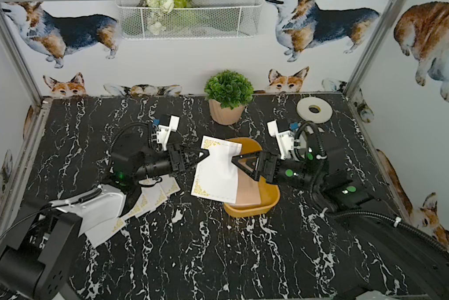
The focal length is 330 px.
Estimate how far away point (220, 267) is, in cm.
84.7
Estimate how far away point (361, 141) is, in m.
1.11
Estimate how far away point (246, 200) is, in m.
0.95
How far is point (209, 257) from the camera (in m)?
0.86
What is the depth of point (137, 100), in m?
1.23
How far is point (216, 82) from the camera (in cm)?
104.4
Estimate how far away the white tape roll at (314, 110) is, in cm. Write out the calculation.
Opposite edges: (296, 110), (333, 110)
Real size ≈ 13.1 cm
Size in pixels = 333 - 296 = 37 px
Depth = focal length · real size / size in pixels = 330 · 13.1 / 37 = 116.8 cm
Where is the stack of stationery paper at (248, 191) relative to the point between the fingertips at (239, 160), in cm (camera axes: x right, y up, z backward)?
6.2, -11.3, -20.2
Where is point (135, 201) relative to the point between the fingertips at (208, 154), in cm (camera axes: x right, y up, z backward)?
-16.5, -9.5, 7.7
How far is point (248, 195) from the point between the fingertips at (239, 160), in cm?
23.0
